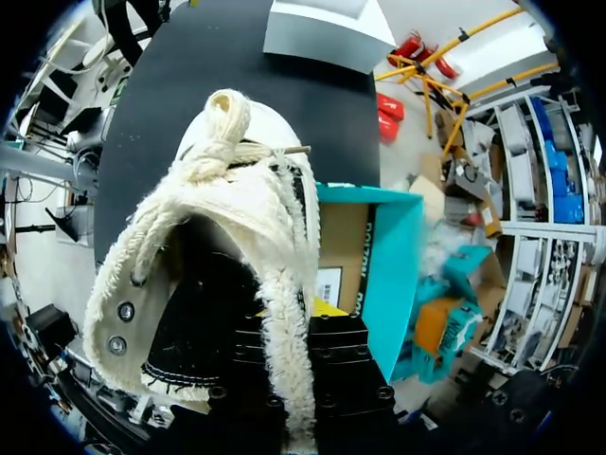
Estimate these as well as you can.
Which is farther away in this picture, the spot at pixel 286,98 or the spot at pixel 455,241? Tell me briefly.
My answer is the spot at pixel 455,241.
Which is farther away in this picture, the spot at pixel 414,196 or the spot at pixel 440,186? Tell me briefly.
My answer is the spot at pixel 440,186.
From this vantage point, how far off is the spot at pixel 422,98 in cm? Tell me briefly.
That's 141 centimetres.
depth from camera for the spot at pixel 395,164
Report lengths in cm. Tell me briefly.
I'd estimate 130 centimetres.
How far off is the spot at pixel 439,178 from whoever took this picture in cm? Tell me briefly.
133 centimetres.
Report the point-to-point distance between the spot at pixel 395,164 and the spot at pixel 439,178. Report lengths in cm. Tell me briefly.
Estimated: 45 centimetres.
